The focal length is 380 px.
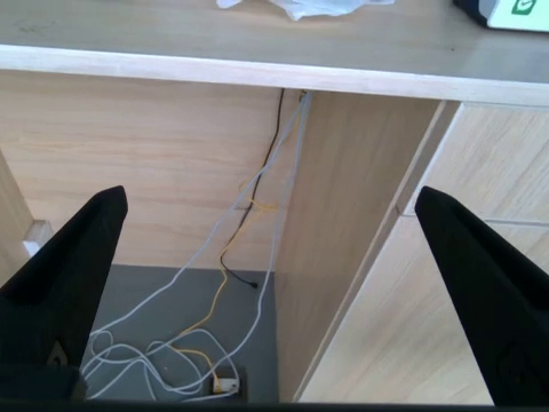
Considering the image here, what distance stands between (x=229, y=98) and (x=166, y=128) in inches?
6.93

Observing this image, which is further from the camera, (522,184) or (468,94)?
(522,184)

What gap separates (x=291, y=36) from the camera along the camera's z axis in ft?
1.019

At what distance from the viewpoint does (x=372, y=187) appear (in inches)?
17.93

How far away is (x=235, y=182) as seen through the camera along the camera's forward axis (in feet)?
3.369

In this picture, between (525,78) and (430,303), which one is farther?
(430,303)

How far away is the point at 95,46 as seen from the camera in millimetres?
263

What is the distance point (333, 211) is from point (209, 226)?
0.610 metres

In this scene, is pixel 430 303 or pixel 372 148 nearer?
pixel 372 148

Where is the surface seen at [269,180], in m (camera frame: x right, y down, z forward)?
(-0.014, -0.067, 1.021)

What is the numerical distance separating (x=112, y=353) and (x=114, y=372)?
57 mm

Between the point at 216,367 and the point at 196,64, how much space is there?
1.003m

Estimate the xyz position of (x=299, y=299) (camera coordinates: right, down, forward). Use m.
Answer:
(0.055, 0.211, 0.853)

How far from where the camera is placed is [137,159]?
3.174 ft

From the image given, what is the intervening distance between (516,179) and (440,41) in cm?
14.2

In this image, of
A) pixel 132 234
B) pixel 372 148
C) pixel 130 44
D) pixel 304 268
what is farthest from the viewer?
pixel 132 234

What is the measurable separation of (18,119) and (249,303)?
2.715ft

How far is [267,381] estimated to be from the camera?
3.520 feet

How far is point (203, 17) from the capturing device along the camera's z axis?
1.062 ft

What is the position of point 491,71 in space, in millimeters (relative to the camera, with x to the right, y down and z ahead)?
(164, -102, 300)

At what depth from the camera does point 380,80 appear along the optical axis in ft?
0.919

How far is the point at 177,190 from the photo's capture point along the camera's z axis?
3.426 ft

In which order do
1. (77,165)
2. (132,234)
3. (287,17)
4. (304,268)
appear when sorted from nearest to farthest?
(287,17), (304,268), (77,165), (132,234)
